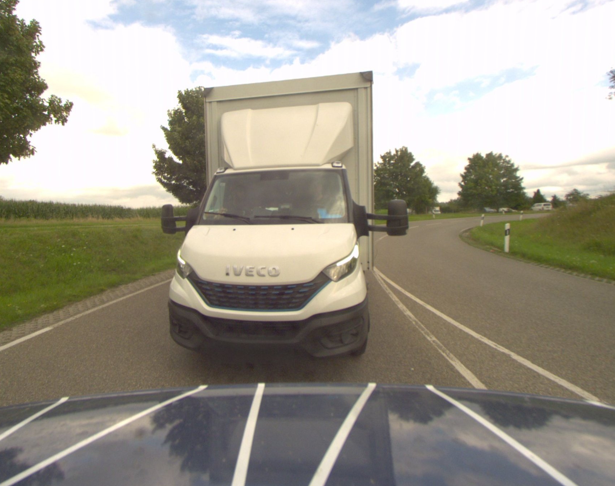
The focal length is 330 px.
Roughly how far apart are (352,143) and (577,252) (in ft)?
45.5

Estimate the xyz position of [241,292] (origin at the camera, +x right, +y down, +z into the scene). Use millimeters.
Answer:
(-584, 411, 2754)

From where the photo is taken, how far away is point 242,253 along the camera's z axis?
308 centimetres

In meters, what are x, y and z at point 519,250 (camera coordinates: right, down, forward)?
(7.80, 0.19, 13.74)

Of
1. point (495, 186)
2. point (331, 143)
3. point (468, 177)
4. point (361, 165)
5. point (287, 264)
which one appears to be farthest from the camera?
point (468, 177)

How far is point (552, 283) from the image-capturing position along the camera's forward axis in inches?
342

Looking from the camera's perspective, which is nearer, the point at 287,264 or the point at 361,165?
the point at 287,264

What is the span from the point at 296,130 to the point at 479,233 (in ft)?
64.1

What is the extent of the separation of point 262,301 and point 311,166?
196 centimetres

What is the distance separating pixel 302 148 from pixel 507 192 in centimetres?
6725

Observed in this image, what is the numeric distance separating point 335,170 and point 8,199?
105 ft

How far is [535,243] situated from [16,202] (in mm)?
33546

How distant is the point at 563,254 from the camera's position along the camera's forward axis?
1465 centimetres

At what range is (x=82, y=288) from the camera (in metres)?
6.95

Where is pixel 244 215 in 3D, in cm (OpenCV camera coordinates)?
(-90, -37, 436)

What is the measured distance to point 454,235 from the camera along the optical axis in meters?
21.2

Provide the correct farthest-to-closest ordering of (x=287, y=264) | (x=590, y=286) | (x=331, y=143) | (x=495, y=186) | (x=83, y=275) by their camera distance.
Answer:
(x=495, y=186), (x=590, y=286), (x=83, y=275), (x=331, y=143), (x=287, y=264)

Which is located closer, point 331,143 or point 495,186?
point 331,143

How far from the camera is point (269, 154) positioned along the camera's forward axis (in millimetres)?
4156

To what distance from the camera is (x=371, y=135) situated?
185 inches

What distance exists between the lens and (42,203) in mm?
25000

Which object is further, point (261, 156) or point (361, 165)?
point (361, 165)

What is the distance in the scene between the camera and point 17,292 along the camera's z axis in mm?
6108
